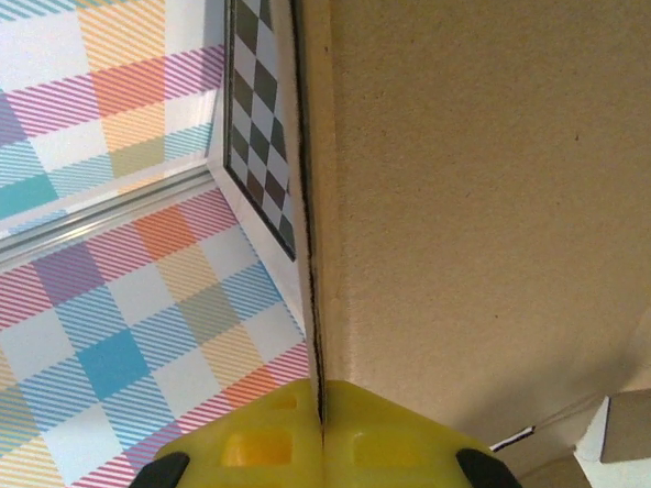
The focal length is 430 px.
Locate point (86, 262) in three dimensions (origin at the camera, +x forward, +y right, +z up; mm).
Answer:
(742, -419, -32)

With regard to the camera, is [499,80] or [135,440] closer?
[499,80]

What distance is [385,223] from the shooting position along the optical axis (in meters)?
0.11

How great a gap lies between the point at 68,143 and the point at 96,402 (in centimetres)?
40.8

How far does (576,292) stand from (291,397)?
128mm

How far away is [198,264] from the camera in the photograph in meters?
0.81

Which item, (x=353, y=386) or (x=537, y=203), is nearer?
(x=353, y=386)

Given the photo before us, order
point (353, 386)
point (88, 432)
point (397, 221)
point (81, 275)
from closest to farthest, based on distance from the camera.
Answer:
1. point (353, 386)
2. point (397, 221)
3. point (88, 432)
4. point (81, 275)

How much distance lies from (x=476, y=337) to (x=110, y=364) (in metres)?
0.71

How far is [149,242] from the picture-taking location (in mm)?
788

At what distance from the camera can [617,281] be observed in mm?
169

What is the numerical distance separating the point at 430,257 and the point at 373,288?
1.8 cm

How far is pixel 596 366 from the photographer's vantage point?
20.5cm

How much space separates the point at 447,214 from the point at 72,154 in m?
0.62

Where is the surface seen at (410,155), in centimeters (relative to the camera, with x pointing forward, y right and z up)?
(10.2, 2.0, 2.1)

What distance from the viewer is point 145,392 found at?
708 mm

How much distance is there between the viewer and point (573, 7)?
0.10m

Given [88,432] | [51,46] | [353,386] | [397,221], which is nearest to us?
[353,386]

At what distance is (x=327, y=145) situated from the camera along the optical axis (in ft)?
0.29

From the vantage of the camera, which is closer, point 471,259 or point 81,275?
point 471,259

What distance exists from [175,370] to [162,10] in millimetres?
553

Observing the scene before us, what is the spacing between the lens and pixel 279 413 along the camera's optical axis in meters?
0.08

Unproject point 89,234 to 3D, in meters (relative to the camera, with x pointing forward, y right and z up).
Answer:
(0.757, -0.422, 0.017)
